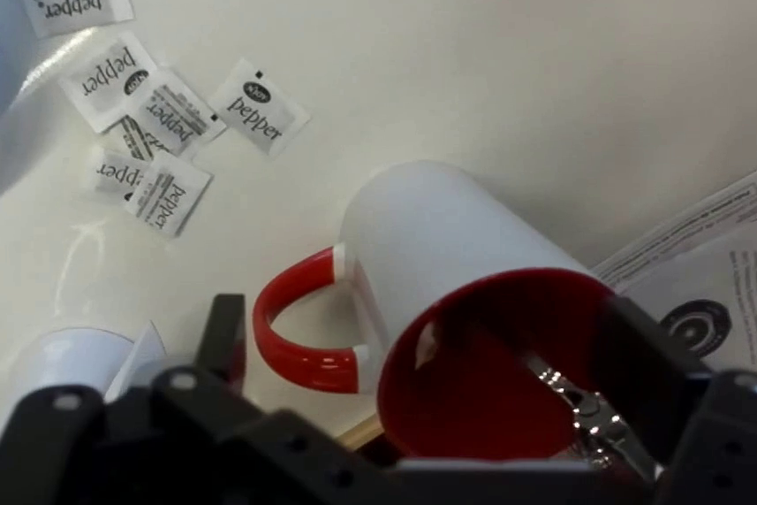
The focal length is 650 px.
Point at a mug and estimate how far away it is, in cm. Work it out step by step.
Position in the image: (460, 402)
Edge pixels: (336, 244), (575, 436)
Apparent size = sqrt((575 - 336)**2 + (436 - 244)**2) = 307 px
Real size ~ 12.2 cm
Depth = focal length * real size / apparent size = 650 * 12.2 / 307 = 25.8 cm
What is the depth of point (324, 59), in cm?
26.7
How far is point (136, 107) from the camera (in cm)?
26.4
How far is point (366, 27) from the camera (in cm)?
26.3
